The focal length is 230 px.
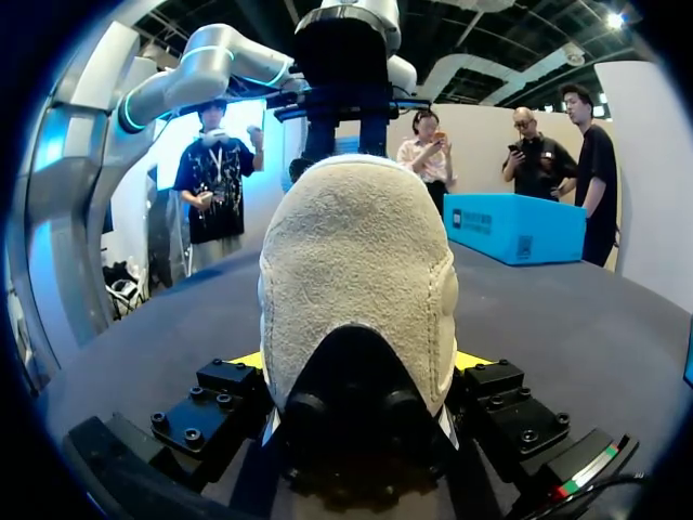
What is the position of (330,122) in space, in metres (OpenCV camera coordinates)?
(-0.025, -0.118, 0.160)

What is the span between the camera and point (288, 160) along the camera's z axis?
6.063ft

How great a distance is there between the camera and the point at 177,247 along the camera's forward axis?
5.800ft

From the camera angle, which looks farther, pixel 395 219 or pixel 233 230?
pixel 233 230

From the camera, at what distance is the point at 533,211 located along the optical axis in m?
0.353

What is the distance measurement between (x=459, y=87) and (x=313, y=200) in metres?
5.317

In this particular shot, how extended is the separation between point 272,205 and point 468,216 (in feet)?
6.053

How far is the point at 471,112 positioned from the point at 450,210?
1.721 metres

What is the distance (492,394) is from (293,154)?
2163mm

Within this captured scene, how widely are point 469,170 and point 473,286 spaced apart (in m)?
1.867

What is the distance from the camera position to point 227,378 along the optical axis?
0.064 metres

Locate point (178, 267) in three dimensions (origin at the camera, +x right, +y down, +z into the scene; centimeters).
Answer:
(-190.5, 0.5, 180.6)

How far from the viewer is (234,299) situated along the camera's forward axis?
0.268 m

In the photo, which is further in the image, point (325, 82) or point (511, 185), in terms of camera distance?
point (511, 185)

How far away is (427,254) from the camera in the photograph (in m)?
0.063

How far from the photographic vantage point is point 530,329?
0.573 feet

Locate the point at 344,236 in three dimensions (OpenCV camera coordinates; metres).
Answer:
(-0.004, -0.008, 0.060)

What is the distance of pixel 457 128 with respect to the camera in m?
1.654

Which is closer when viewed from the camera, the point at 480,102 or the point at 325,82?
the point at 325,82

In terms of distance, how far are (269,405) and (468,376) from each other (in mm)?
79

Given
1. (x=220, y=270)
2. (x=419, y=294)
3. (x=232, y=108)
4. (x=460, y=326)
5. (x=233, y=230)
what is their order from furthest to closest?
(x=232, y=108) → (x=233, y=230) → (x=220, y=270) → (x=460, y=326) → (x=419, y=294)

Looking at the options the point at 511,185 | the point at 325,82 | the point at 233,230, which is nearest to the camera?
the point at 325,82

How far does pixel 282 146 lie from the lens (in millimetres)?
1816
